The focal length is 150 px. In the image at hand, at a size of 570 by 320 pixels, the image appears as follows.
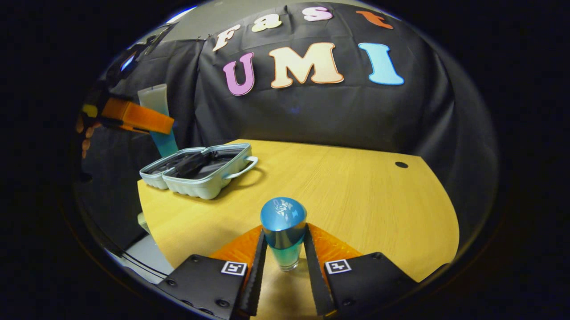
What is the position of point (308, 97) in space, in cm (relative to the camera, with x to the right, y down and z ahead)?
(11.6, -36.9, 62.9)

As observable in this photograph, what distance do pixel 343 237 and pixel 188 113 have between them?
1.32 m

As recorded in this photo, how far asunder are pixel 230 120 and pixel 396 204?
103.3 centimetres

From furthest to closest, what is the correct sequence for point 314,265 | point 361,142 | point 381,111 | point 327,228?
point 361,142 → point 381,111 → point 327,228 → point 314,265

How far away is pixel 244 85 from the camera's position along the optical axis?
725 mm

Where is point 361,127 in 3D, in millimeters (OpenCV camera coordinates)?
(358, -191, 587)

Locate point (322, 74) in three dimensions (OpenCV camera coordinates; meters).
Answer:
(0.178, -0.482, 0.540)

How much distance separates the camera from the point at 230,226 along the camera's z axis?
0.26 meters

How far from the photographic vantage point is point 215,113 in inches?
36.18

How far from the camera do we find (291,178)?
0.44 metres

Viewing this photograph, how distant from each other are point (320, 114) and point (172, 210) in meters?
0.74

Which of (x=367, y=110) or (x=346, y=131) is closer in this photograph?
(x=367, y=110)

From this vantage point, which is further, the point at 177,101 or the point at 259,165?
the point at 177,101

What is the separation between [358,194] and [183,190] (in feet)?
1.57

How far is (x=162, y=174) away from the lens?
0.34m

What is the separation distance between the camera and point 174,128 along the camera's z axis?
0.93m

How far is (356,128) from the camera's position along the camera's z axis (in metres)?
0.60

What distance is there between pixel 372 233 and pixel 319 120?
606 mm

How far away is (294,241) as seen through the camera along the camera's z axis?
0.345 ft

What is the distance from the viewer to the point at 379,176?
390mm

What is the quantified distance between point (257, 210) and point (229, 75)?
37.28 inches

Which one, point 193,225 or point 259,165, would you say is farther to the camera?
point 259,165

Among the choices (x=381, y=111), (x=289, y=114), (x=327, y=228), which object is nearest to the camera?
(x=327, y=228)
